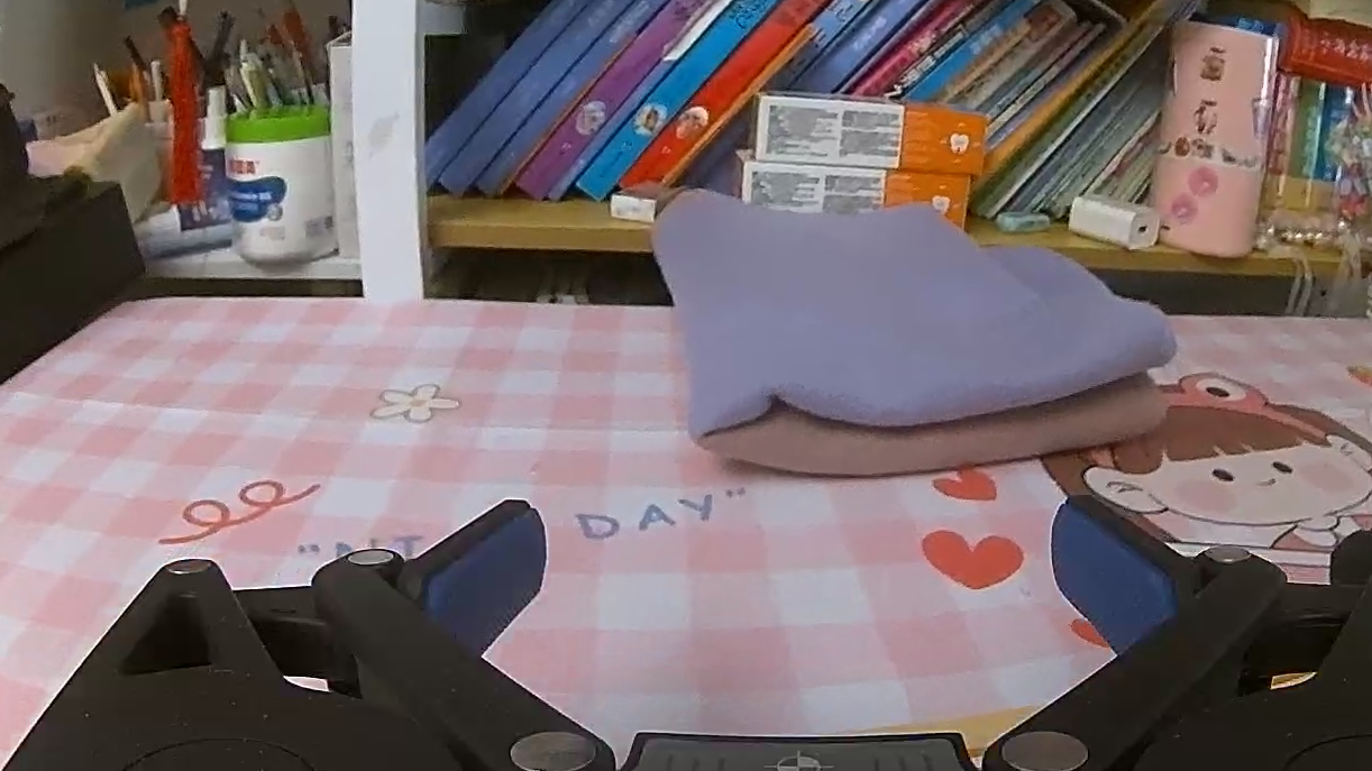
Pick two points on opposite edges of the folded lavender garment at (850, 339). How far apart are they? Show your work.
Real size ≈ 19.5 cm
Endpoints: (675, 327), (1169, 362)
Size in pixels = √((1169 - 675)² + (362 - 327)²) = 495 px
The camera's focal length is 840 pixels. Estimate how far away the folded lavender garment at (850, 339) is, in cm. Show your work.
Depth = focal length · real size / size in pixels = 840 · 19.5 / 495 = 33.1 cm
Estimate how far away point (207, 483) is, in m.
0.24
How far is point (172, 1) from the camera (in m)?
0.60
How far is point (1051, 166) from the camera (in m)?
0.58
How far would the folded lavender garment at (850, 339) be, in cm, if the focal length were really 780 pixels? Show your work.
Depth = focal length · real size / size in pixels = 780 · 19.5 / 495 = 30.7 cm
